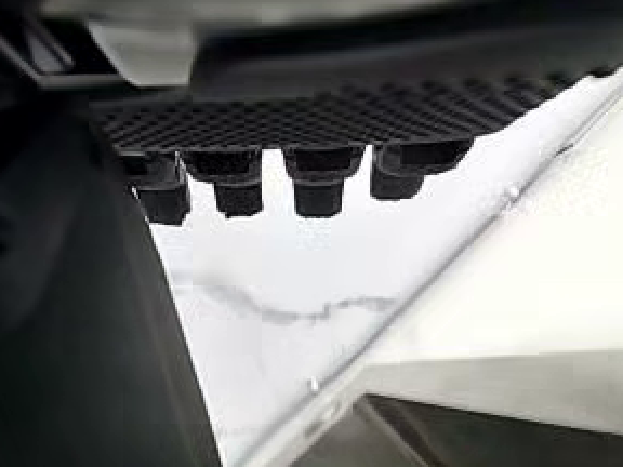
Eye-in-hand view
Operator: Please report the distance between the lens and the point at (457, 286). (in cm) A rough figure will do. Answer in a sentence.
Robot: The point at (457, 286) is at a depth of 54 centimeters.
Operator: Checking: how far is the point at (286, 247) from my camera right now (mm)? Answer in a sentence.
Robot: Relative to the camera, the point at (286, 247) sits at a depth of 539 millimeters.
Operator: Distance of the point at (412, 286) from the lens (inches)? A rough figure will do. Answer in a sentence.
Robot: The camera sees the point at (412, 286) at a depth of 21 inches.
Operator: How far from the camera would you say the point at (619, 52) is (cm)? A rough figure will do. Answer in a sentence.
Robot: The point at (619, 52) has a depth from the camera of 6 centimeters.
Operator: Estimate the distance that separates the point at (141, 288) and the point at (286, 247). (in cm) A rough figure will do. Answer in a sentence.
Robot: A straight line from the point at (141, 288) to the point at (286, 247) would be 48 centimeters long.
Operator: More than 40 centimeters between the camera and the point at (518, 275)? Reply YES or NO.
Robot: YES
